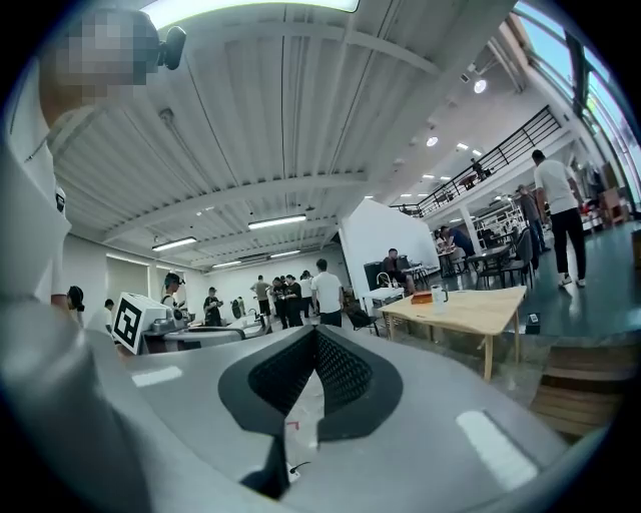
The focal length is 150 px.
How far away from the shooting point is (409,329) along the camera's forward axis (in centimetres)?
214.0

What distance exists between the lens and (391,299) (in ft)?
7.486

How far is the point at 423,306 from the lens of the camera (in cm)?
135.8

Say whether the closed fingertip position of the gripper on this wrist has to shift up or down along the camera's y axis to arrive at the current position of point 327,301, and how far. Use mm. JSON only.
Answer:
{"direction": "down", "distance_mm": 664}

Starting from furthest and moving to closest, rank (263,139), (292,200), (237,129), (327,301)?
(292,200) → (327,301) → (263,139) → (237,129)

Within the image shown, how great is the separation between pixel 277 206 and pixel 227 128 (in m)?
1.877

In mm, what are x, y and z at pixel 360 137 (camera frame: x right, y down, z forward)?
(532, -1524, 1668)

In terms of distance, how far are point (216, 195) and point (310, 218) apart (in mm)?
2465

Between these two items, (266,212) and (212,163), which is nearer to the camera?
(212,163)

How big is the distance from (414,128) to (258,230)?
385.4 centimetres

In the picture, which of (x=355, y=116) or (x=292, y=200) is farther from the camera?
(x=292, y=200)

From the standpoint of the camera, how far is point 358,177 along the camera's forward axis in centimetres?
241.1

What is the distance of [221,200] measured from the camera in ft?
6.506

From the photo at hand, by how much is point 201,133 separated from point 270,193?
4.115ft

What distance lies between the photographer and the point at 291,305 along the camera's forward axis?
3594mm

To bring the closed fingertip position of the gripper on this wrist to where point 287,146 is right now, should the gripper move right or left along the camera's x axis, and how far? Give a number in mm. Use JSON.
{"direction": "left", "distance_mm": 377}

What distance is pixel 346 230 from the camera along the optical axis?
4.083 m

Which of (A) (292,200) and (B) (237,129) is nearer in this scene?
(B) (237,129)

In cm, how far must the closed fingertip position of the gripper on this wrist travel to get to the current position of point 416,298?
185.5

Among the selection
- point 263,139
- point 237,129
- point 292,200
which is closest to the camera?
point 237,129

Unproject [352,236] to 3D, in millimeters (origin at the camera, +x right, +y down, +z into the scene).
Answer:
(899, -473, 4111)

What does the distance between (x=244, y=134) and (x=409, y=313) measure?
98.19 inches

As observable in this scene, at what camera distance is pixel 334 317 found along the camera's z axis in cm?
223.7

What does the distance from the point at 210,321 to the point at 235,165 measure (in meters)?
4.129

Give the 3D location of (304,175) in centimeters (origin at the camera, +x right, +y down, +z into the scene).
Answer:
(-23.0, -124.7, 225.5)

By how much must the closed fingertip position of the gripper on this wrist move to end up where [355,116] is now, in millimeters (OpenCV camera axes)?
(408, -1600, 1232)

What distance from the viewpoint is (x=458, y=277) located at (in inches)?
132.84
